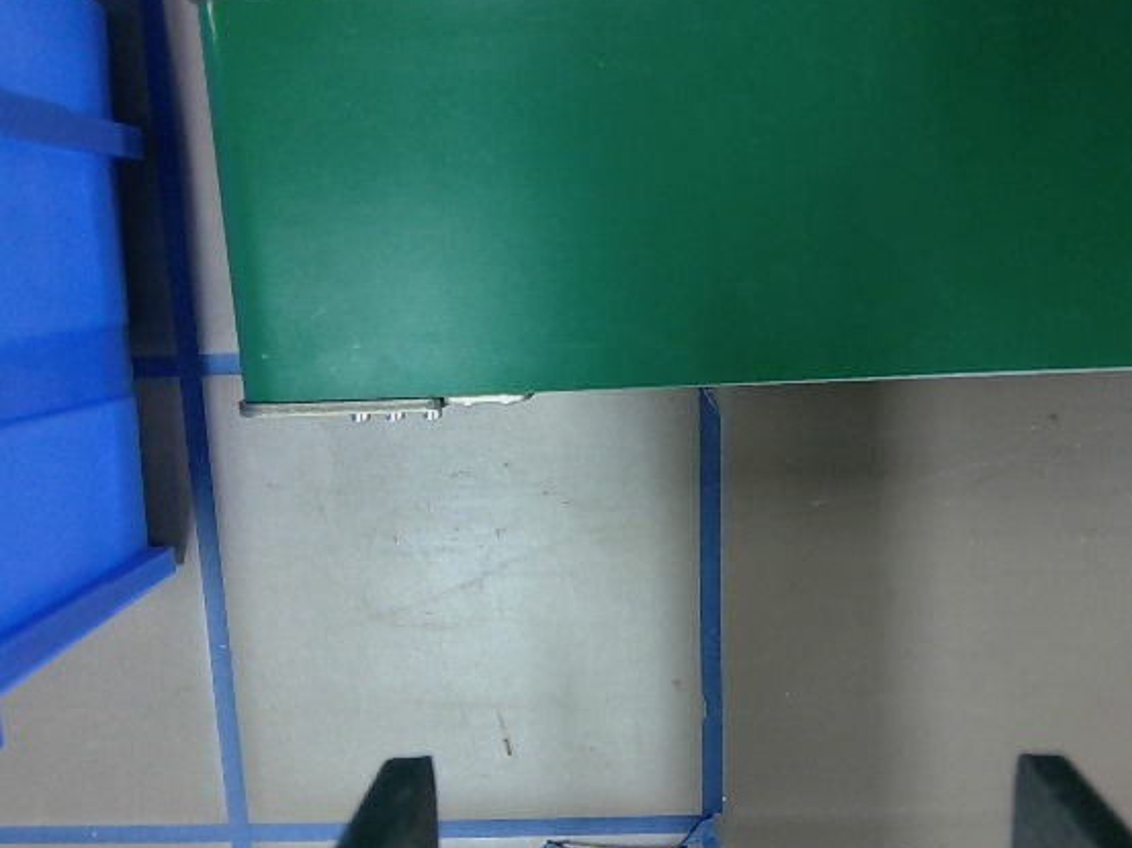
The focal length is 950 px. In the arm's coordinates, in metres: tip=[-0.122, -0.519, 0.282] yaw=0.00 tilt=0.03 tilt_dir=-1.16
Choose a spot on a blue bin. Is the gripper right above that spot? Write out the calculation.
Blue bin: pixel (78, 562)
Where the gripper would land: (684, 470)
Error right in the image ≈ -0.252 m
Error up in the image ≈ -0.022 m
Image right, in the arm's axes = (cos(yaw), sin(yaw)) = (cos(0.00), sin(0.00)) = (1.000, 0.000)
Image up, in the arm's axes = (-sin(yaw), cos(yaw)) = (0.000, 1.000)
Move = error right * image right + error up * image up = -0.252 * (1.000, 0.000) + (-0.022) * (0.000, 1.000) = (-0.252, -0.022) m
Target = tip + move = (-0.122, -0.519) + (-0.252, -0.022) = (-0.374, -0.541) m
Length of the move = sqrt((-0.252)^2 + (-0.022)^2) = 0.253 m
Lined up (within 0.02 m)? 0.253 >= 0.02, so no
